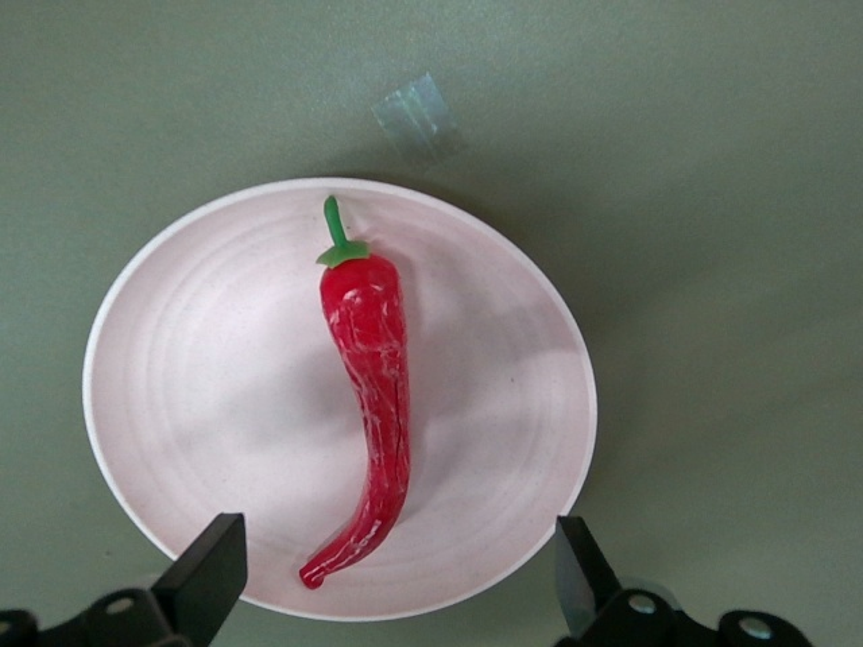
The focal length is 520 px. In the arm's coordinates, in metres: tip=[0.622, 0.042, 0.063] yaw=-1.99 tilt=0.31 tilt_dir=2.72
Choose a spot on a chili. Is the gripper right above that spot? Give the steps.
Chili: pixel (368, 403)
Where the gripper would land: (408, 448)
Offset right in the image ≈ -0.013 m
Offset up in the image ≈ 0.023 m
Image right, in the arm's axes = (cos(yaw), sin(yaw)) = (cos(-1.99), sin(-1.99)) = (-0.407, -0.913)
Image up, in the arm's axes = (-sin(yaw), cos(yaw)) = (0.913, -0.407)
Move = offset right × image right + offset up × image up = -0.013 × (-0.407, -0.913) + 0.023 × (0.913, -0.407) = (0.026, 0.003) m
New position = tip + move = (0.622, 0.042) + (0.026, 0.003) = (0.648, 0.045) m
Distance to move = √(0.026² + 0.003²) = 0.026 m
Lined up (within 0.02 m)? 0.026 ≥ 0.02, so no
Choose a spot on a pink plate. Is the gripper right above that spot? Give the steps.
Pink plate: pixel (204, 391)
Where the gripper would land: (408, 448)
Offset right in the image ≈ -0.084 m
Offset up in the image ≈ 0.016 m
Image right, in the arm's axes = (cos(yaw), sin(yaw)) = (cos(-1.99), sin(-1.99)) = (-0.407, -0.913)
Image up, in the arm's axes = (-sin(yaw), cos(yaw)) = (0.913, -0.407)
Move = offset right × image right + offset up × image up = -0.084 × (-0.407, -0.913) + 0.016 × (0.913, -0.407) = (0.049, 0.070) m
New position = tip + move = (0.622, 0.042) + (0.049, 0.070) = (0.671, 0.112) m
Distance to move = √(0.049² + 0.070²) = 0.085 m
Lined up (within 0.02 m)? 0.085 ≥ 0.02, so no
